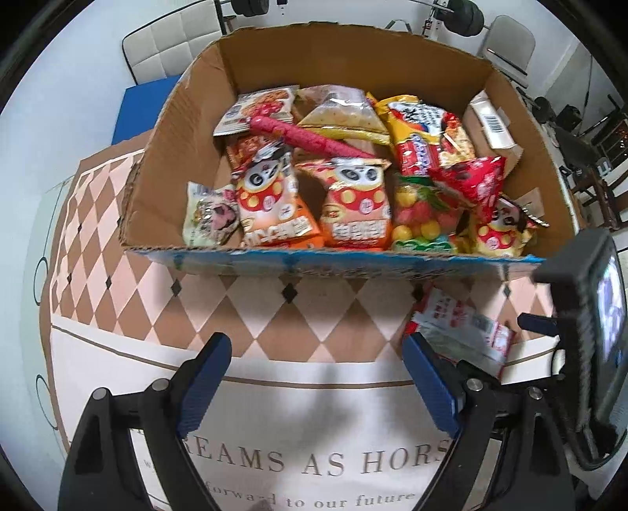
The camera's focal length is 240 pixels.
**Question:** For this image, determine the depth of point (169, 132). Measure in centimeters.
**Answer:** 14.9 centimeters.

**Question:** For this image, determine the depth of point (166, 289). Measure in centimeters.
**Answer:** 21.8 centimeters.

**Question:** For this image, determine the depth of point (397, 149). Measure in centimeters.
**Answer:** 19.9 centimeters.

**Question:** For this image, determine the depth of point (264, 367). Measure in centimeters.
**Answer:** 20.0 centimeters.

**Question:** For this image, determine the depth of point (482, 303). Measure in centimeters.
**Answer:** 20.8 centimeters.

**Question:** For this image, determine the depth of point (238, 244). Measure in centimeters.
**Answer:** 21.3 centimeters.

